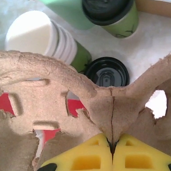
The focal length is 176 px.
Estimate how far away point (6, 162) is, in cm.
11.0
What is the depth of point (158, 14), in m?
0.354
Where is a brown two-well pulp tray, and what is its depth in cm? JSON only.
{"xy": [103, 98], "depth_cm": 8.3}
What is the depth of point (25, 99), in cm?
10.6
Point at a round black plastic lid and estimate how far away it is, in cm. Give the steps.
Position in the image: (107, 71)
Opposite edges: (83, 72), (128, 72)
Size in the image = 128 - 83 = 45 px
Real size: about 8.7 cm
Distance = focal length * real size / size in the image = 176 * 8.7 / 45 = 34.0 cm
